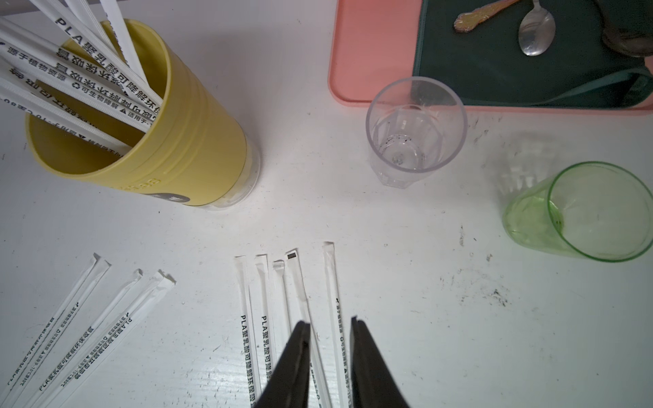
Suppose the metal spoon at (x=536, y=36) stays put and the white strip at (x=327, y=248) is blown away from it. Would the white strip at (x=327, y=248) drift to the right in the photo? -> No
If I drag the white strip at (x=327, y=248) straight away from the metal spoon at (x=536, y=36), which way does it move in the image, left or right? -> Left
